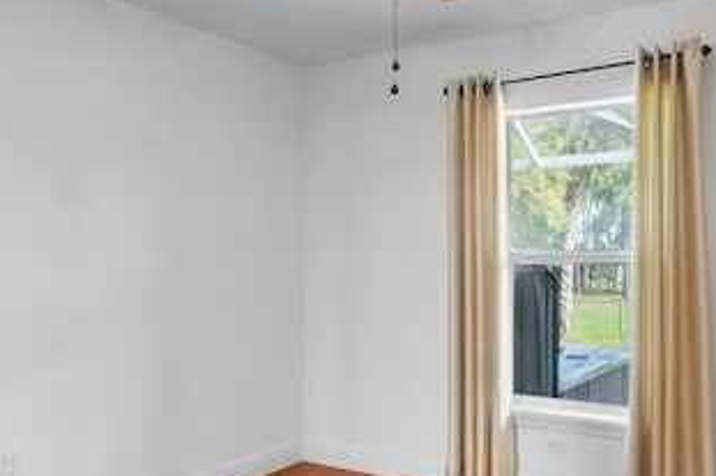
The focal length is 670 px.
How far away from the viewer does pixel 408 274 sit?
161 inches

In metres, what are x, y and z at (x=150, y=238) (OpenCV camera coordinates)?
(-1.04, 0.00, 3.75)

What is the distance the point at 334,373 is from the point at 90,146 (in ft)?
6.39

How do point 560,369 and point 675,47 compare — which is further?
point 560,369

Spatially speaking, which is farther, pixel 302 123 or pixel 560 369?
pixel 302 123

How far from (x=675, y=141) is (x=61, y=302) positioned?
295cm

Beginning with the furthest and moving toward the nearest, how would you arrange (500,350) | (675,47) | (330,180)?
(330,180)
(500,350)
(675,47)

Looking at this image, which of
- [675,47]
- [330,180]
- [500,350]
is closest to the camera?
[675,47]

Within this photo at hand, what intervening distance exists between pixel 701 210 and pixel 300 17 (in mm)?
2277

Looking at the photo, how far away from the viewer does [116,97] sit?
11.8 feet

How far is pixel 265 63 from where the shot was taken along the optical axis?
439 cm

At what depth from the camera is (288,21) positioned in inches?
149

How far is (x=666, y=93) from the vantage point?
304cm

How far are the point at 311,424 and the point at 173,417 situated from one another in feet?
3.26

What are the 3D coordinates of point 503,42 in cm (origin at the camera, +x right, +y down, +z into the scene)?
(84, -111, 373)

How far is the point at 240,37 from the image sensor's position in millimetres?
4105

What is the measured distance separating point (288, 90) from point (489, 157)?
156 cm

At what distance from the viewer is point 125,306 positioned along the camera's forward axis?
3.63 metres

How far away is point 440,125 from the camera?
397 centimetres

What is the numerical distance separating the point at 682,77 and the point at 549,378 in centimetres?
177

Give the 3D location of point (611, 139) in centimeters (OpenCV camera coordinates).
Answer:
(136, -53, 343)

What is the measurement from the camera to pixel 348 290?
437cm
